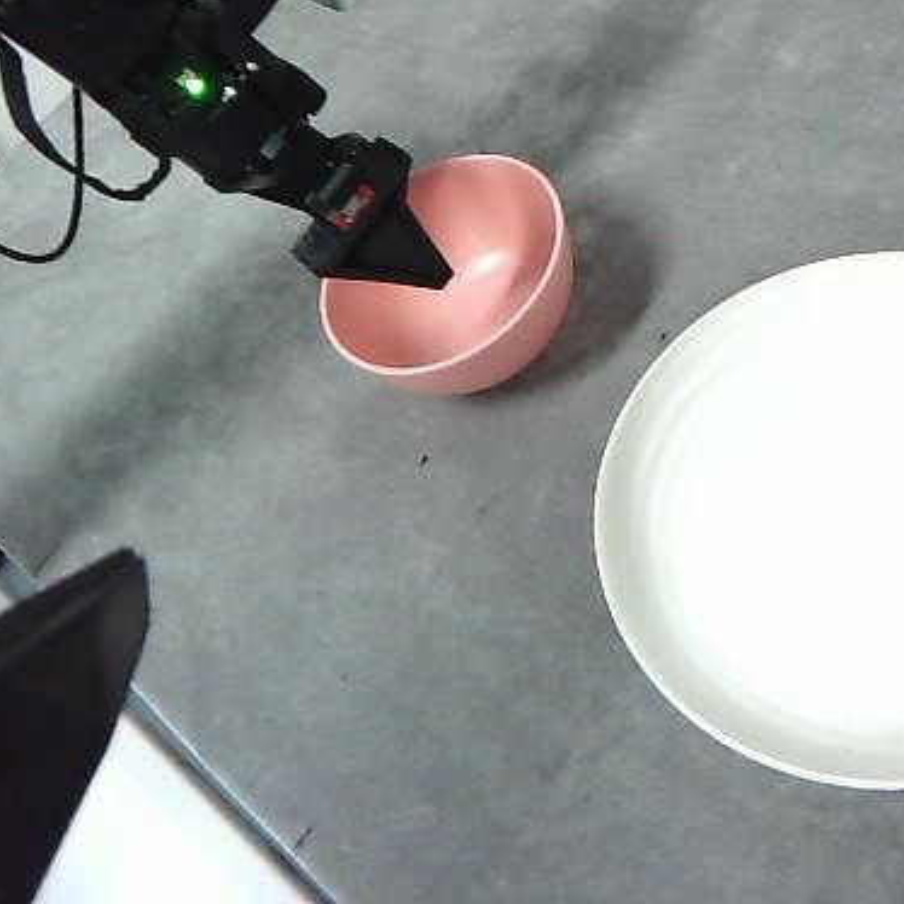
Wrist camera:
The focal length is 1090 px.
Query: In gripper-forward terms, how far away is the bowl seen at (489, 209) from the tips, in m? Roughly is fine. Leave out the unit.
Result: 0.40
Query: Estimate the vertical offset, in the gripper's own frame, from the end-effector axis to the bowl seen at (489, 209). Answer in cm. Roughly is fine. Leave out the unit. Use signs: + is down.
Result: 7
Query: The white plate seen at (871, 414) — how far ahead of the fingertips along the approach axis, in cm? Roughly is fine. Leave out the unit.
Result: 28
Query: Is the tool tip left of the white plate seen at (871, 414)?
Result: Yes.
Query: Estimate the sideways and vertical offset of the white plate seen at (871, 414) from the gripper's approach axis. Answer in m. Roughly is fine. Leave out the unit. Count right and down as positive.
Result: (0.12, 0.11)
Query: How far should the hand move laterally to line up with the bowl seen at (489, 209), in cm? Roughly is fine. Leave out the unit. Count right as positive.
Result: -3
